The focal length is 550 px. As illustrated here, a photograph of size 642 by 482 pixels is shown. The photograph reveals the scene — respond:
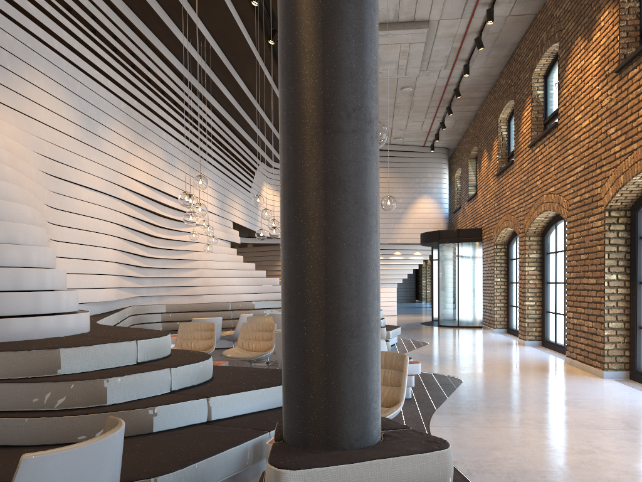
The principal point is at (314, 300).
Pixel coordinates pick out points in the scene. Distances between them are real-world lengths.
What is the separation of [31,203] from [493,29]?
30.5ft

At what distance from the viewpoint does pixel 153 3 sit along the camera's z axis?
27.1 feet

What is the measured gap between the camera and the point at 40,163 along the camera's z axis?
589 cm

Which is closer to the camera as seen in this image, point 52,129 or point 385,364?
point 385,364

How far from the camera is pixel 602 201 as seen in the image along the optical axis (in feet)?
23.8

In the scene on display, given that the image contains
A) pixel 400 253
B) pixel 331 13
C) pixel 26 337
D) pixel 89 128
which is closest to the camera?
pixel 331 13

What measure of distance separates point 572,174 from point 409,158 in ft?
38.8

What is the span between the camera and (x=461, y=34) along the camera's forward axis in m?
10.8

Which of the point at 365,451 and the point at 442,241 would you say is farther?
the point at 442,241

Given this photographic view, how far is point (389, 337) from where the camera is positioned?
10924mm

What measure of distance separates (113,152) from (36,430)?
17.6ft

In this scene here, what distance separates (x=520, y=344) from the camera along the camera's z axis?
11.2 metres

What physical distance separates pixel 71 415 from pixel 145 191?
20.2 feet

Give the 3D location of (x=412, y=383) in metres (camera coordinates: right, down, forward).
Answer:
(1.10, 0.92, 6.19)

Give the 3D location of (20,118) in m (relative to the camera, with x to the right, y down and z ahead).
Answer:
(-2.98, -1.85, 5.61)

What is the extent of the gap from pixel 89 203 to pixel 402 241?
14.2 meters

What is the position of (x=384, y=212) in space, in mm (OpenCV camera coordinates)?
(2479, -3154, 19737)

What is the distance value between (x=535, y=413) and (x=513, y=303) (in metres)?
8.51

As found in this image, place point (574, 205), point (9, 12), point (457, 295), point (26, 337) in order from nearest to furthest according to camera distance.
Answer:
point (26, 337)
point (9, 12)
point (574, 205)
point (457, 295)

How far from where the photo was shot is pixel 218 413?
12.2 ft

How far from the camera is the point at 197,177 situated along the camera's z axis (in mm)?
6068

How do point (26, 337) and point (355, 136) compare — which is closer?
point (355, 136)

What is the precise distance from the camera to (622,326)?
722 cm
